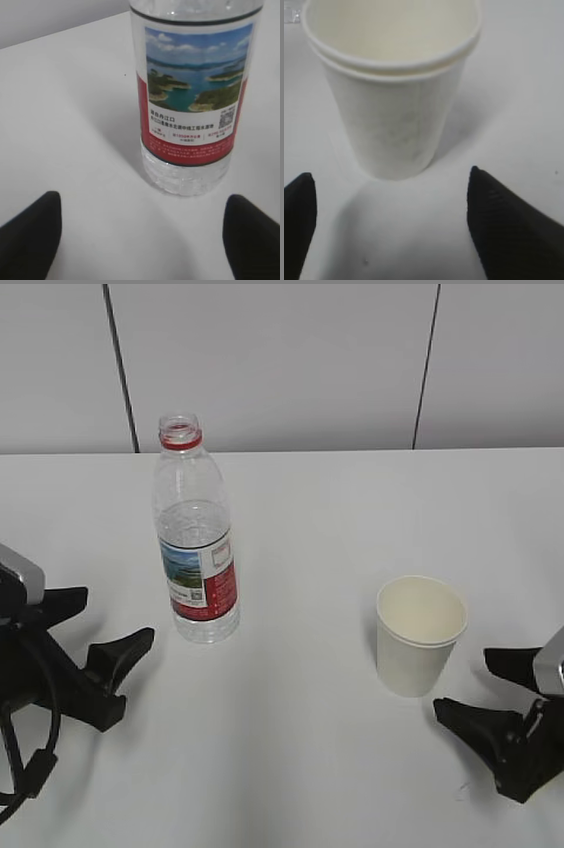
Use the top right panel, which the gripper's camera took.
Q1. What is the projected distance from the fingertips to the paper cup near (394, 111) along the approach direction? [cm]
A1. 1.3cm.

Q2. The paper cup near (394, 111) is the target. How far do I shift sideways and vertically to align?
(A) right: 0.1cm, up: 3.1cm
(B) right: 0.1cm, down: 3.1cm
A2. A

